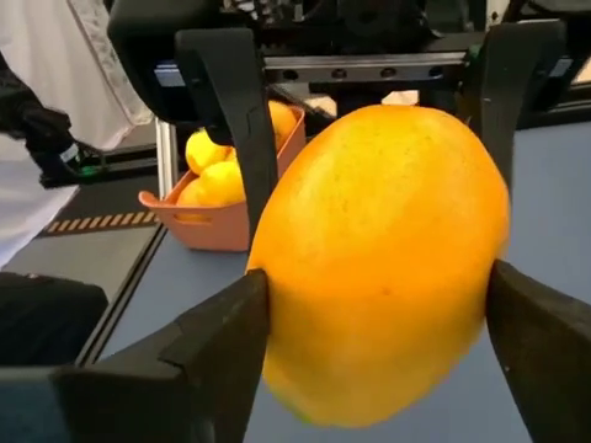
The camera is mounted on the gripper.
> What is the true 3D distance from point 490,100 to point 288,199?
It's about 0.085 metres.
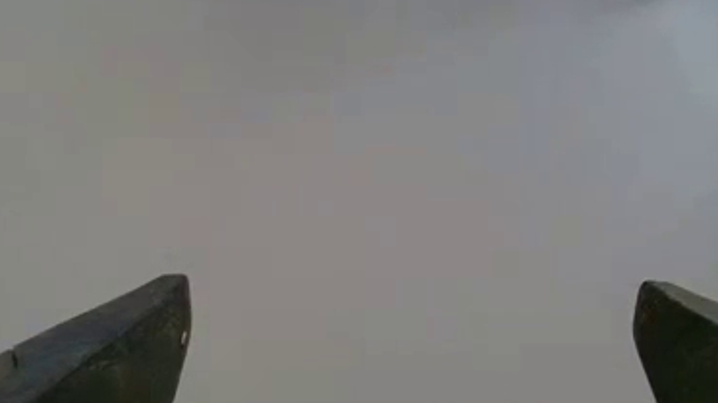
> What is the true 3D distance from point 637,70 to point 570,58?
It's about 0.046 metres.
